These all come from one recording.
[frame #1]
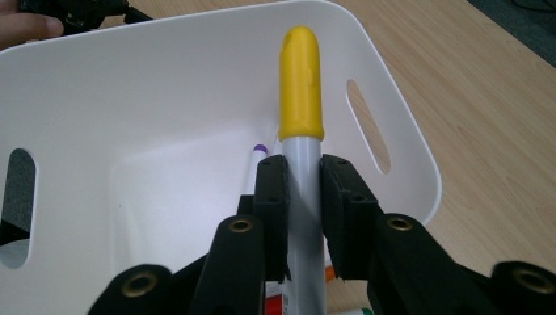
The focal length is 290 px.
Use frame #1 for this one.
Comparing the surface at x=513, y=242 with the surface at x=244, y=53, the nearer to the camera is the surface at x=244, y=53.
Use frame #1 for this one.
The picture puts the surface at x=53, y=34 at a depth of 274 mm.
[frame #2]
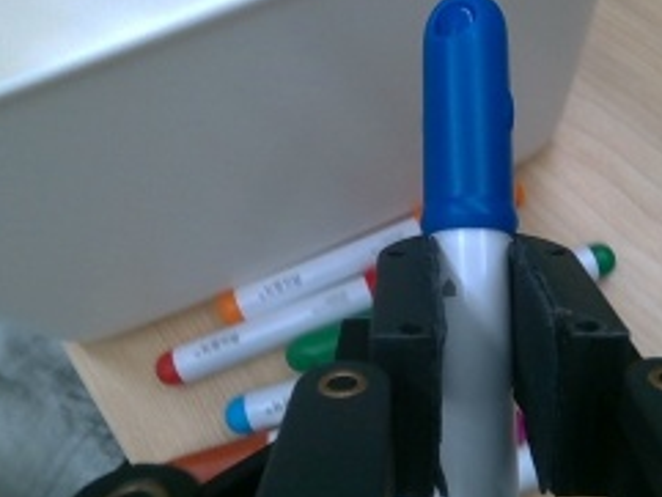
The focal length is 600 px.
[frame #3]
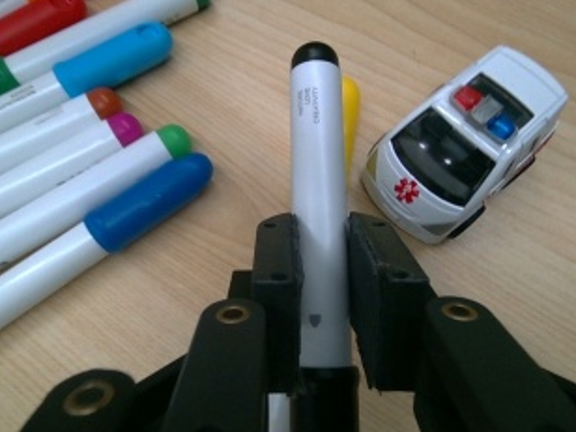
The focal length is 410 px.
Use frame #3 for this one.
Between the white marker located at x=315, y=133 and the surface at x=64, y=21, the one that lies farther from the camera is the surface at x=64, y=21.
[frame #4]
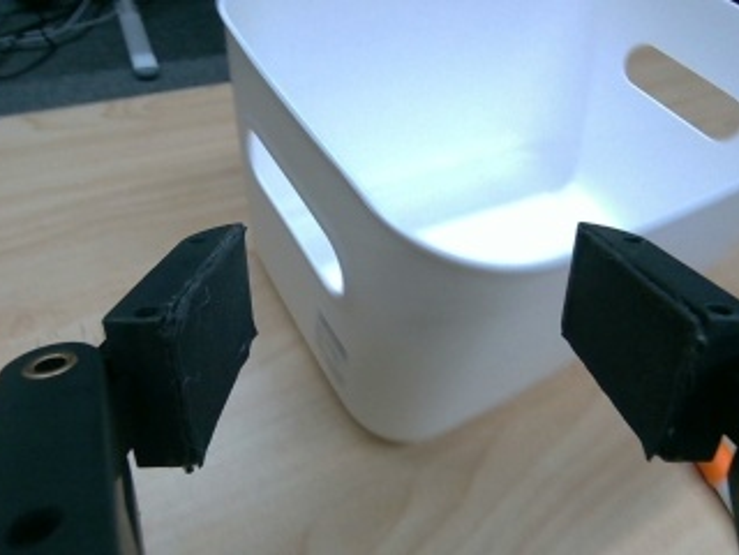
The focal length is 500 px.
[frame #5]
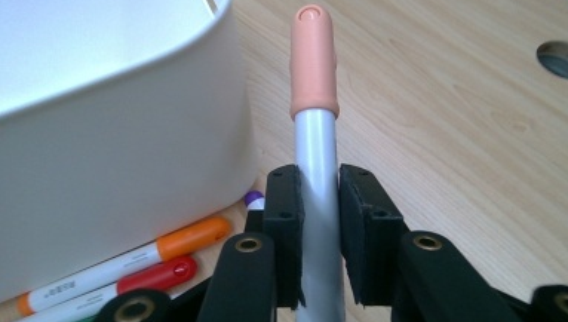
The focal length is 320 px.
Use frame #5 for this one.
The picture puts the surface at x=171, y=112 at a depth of 121 mm.
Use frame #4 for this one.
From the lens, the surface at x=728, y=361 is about 71 mm away.
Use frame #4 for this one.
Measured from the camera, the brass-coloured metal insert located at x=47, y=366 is 71 mm away.
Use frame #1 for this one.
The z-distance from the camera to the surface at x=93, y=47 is 203 mm.
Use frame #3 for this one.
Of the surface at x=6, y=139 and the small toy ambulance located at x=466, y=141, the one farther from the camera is the surface at x=6, y=139.
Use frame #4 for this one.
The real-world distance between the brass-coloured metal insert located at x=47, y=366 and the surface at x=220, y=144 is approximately 318 mm.
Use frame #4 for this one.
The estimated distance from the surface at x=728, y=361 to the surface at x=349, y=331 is 141 mm.
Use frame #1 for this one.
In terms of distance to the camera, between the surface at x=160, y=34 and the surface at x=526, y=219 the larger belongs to the surface at x=526, y=219.
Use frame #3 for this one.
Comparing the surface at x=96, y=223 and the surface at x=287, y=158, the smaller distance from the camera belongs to the surface at x=96, y=223.
